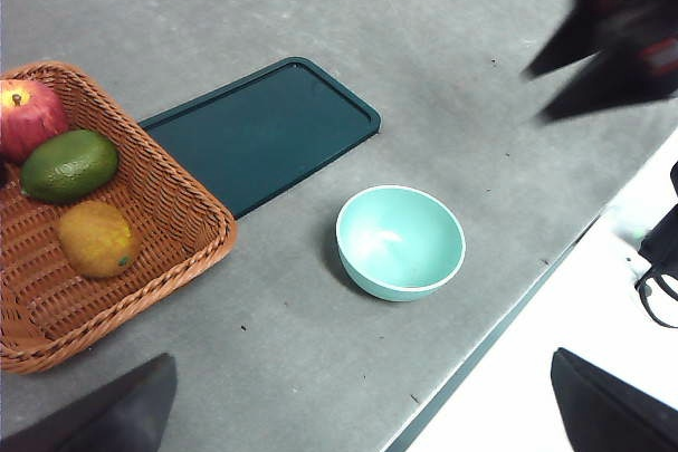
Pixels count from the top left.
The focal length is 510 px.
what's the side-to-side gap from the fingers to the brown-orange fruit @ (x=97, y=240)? left 21.1 centimetres
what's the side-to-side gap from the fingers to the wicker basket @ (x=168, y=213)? left 18.0 centimetres
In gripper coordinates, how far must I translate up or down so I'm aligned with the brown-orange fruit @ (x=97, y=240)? down 6.7 centimetres
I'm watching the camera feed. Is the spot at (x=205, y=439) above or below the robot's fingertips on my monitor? below
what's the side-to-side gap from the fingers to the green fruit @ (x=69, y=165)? left 25.5 centimetres
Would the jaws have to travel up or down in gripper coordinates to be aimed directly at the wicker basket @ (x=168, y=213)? down
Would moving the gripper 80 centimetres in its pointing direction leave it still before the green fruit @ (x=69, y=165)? no
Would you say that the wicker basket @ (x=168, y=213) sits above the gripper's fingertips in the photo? yes
